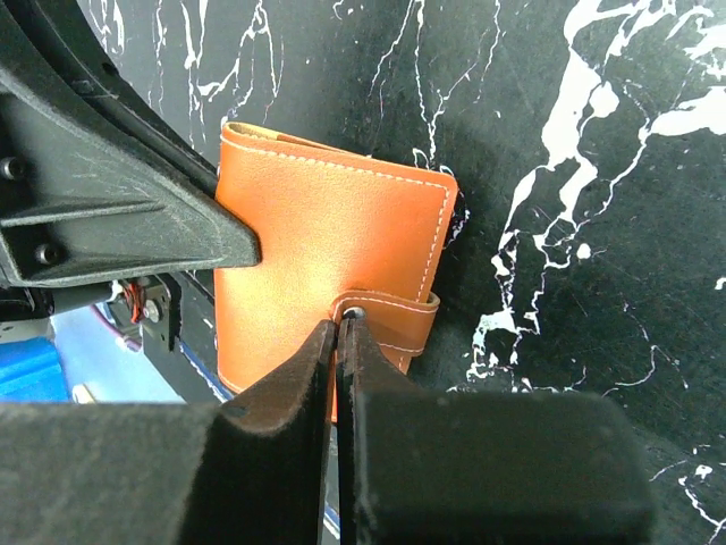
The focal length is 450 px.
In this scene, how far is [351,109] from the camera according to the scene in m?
0.182

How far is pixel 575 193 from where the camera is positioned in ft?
0.440

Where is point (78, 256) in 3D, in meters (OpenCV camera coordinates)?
(-0.102, -0.007, 0.158)

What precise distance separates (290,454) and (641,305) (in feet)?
0.397

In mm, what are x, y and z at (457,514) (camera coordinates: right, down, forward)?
(6, 16, 29)

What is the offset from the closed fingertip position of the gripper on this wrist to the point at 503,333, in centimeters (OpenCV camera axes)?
(5.9, 0.4, 1.3)

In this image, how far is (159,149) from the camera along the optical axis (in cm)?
15.1

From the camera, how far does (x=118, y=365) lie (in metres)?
0.487

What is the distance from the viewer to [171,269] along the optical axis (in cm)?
15.6

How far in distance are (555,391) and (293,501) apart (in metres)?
0.122

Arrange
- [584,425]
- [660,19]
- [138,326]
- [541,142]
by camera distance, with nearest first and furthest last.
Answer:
[584,425]
[660,19]
[541,142]
[138,326]

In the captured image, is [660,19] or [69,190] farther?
[69,190]

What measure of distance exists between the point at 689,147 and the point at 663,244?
1.03 inches

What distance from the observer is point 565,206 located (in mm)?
137

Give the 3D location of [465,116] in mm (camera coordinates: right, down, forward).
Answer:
(35, -54, 151)

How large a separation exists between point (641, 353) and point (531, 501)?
0.417 ft

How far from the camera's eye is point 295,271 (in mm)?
150

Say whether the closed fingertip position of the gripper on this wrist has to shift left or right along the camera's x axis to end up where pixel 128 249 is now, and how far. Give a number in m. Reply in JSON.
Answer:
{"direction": "left", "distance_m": 0.075}

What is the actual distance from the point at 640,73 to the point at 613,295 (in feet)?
0.204

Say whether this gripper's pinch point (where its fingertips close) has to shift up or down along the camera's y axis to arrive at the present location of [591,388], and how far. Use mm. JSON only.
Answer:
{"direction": "down", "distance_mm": 20}

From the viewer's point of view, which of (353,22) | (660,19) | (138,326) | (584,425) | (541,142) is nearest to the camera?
(584,425)

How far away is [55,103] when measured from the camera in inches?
5.03

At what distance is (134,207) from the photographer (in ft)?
0.479

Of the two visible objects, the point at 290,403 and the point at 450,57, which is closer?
the point at 290,403

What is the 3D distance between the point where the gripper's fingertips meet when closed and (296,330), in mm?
19

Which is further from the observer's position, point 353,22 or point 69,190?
point 353,22

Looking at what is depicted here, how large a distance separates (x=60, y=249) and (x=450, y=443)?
171 mm
